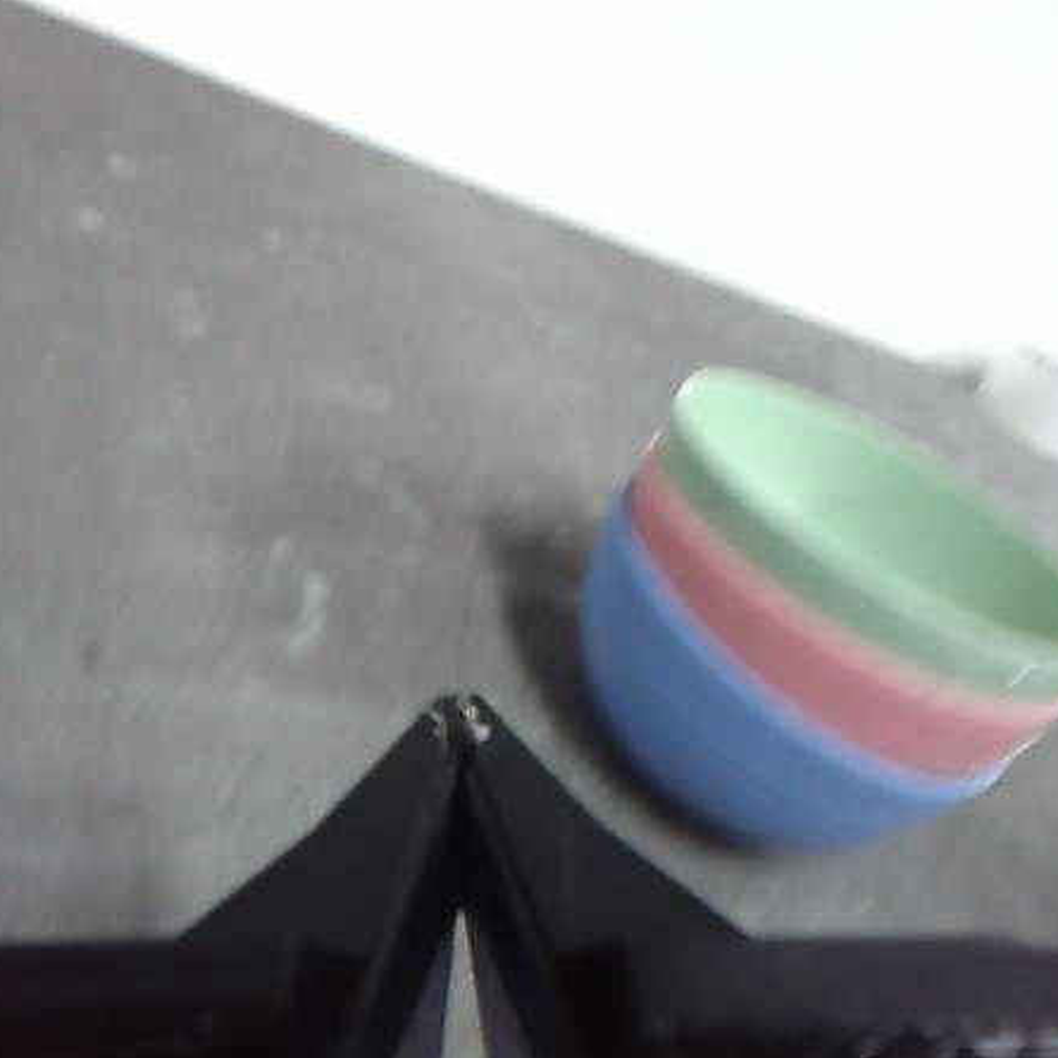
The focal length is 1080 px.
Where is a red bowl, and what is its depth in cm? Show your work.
Pixel: (894, 708)
Endpoints: (640, 533), (1018, 749)
Size in pixels = √((1018 − 640)² + (749 − 533)²) = 435 px
Actual size ≈ 12.2 cm
Depth = focal length × actual size / size in pixels = 1080 × 12.2 / 435 = 30.3 cm
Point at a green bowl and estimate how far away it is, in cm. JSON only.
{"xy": [861, 523], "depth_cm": 42.2}
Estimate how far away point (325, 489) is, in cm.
41.9
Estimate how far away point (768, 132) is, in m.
0.889
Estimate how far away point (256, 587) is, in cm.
35.5
